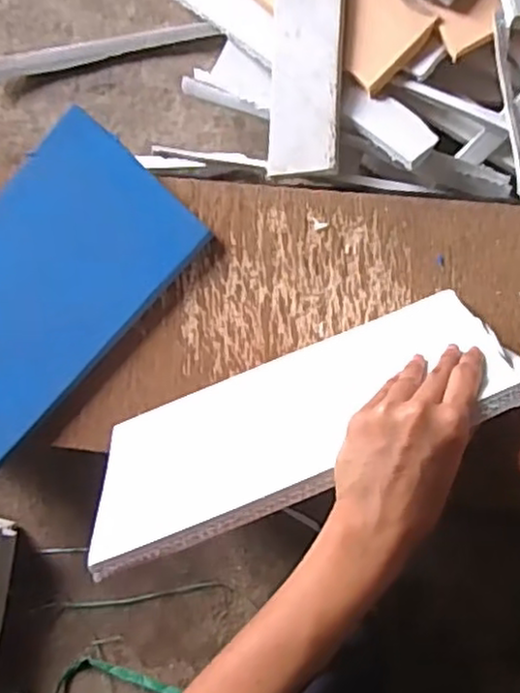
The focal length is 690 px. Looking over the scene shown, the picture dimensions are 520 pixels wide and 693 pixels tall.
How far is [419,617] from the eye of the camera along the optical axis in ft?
1.901

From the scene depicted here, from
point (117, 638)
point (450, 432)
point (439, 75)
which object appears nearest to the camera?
point (450, 432)

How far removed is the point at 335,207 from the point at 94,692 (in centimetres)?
47.8

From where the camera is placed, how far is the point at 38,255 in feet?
1.954

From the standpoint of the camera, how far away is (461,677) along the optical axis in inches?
22.32

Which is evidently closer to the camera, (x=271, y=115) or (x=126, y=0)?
(x=271, y=115)

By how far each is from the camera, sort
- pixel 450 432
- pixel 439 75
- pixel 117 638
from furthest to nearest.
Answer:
pixel 117 638
pixel 439 75
pixel 450 432

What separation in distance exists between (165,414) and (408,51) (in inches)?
13.45

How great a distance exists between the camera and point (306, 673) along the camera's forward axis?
1.086ft

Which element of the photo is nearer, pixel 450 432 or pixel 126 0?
pixel 450 432

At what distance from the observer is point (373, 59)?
0.568 metres

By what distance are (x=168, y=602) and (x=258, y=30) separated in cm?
49.9

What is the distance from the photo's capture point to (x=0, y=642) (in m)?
0.631

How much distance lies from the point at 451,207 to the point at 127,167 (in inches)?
10.08

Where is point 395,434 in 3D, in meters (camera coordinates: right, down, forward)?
(0.075, 0.049, 0.369)

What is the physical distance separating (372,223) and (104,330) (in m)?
0.232

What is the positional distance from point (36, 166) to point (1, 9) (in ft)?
0.682

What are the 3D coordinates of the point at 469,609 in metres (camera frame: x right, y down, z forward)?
(0.187, 0.236, 0.583)

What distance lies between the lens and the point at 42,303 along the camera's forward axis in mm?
595

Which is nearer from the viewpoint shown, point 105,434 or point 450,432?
point 450,432

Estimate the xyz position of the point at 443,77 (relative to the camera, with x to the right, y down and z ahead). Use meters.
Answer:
(0.148, -0.209, 0.561)

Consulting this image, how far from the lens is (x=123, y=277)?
0.583 meters

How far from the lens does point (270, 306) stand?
55.4 centimetres
